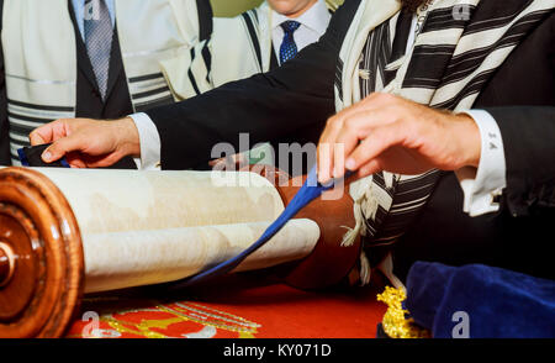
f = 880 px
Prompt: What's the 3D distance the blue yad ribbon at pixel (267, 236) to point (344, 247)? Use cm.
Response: 28.1cm

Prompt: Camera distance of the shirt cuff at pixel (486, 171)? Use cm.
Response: 82.6cm

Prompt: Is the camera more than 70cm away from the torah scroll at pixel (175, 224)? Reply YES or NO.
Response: YES

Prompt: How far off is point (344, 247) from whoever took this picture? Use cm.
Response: 117.1cm

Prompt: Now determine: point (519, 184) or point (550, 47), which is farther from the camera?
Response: point (550, 47)

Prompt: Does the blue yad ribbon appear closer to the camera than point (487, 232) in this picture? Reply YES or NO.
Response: YES

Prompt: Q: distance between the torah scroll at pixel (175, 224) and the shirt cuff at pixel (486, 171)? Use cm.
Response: 36.4cm

